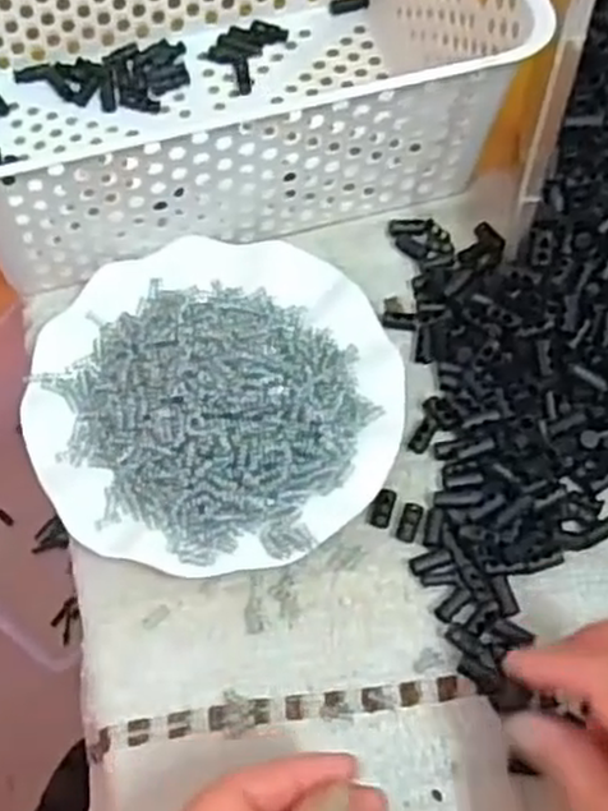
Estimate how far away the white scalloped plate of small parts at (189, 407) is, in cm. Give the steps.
Edge pixels: (19, 409), (405, 409)
True size ≈ 19.1 cm
Size in pixels = 405 - 19 = 386 px
Focal length ≈ 930 px
Distance = focal length · true size / size in pixels = 930 · 19.1 / 386 = 46.0 cm
